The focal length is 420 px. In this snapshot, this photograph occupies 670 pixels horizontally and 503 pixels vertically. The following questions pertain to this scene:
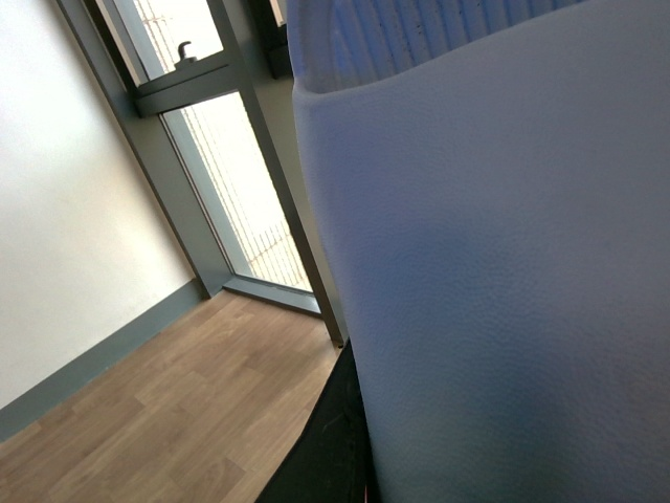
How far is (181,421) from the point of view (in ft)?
3.377

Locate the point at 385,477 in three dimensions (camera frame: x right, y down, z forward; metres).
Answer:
(0.009, 0.037, 0.070)

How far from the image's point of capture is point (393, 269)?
0.067 meters

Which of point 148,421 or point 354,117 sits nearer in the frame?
point 354,117

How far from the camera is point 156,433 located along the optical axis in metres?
1.022

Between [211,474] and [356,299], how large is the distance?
968 millimetres

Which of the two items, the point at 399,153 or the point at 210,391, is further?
the point at 210,391

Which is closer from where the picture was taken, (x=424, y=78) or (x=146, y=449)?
(x=424, y=78)

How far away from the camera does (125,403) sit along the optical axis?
1.144 m

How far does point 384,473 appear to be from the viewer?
7.0cm

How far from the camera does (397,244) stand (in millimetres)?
65

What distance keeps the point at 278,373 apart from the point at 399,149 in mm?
1080

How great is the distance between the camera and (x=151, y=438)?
3.313ft

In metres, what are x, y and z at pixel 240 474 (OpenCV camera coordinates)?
(-0.197, 0.454, 0.869)

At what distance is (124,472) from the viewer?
95.1 centimetres

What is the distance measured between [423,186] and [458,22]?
0.029 meters

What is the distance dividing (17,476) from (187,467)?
0.478 meters
